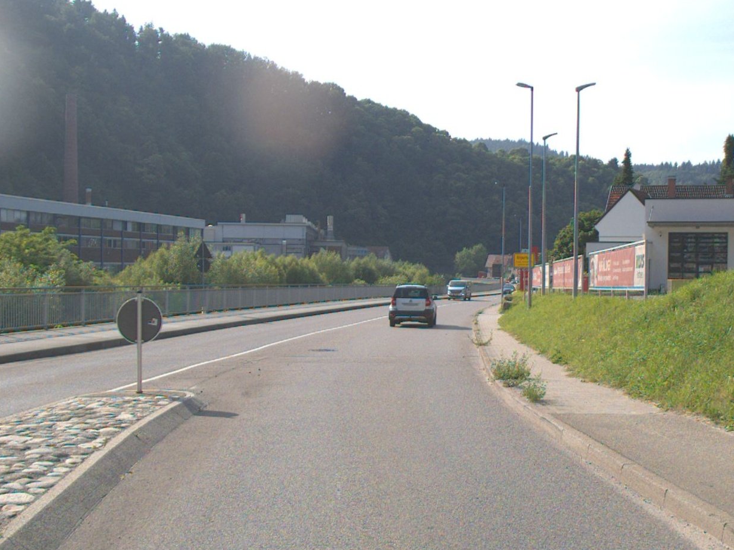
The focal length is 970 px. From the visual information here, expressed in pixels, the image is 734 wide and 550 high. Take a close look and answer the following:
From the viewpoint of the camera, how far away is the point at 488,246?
42.9 metres

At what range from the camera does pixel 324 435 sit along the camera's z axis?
10460mm

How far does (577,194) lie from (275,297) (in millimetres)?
28483

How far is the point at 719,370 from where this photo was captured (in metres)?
11.5

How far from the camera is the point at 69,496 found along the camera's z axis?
22.5 ft

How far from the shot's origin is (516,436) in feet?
33.0

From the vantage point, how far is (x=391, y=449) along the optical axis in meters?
9.41

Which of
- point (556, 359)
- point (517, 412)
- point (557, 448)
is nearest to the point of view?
point (557, 448)

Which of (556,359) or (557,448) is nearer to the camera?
(557,448)

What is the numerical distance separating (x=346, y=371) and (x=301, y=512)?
11902 mm

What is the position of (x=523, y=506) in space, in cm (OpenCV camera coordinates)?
(112, 159, 686)

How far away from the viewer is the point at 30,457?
8.34 metres

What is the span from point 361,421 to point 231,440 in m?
1.82

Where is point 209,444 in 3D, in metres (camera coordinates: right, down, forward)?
(-1.59, 1.64, 9.94)

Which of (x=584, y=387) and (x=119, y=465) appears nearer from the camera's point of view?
(x=119, y=465)

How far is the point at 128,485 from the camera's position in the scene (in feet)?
26.1

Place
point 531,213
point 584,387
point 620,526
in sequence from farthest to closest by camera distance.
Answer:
1. point 531,213
2. point 584,387
3. point 620,526

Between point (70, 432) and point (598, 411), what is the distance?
5.81 metres

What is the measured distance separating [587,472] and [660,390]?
436cm

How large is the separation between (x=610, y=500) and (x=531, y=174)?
2854 centimetres

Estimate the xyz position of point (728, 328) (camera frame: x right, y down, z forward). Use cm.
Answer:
(494, 70, 1284)

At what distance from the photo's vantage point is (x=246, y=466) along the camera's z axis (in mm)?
8774

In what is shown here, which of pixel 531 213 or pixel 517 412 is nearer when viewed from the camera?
pixel 517 412
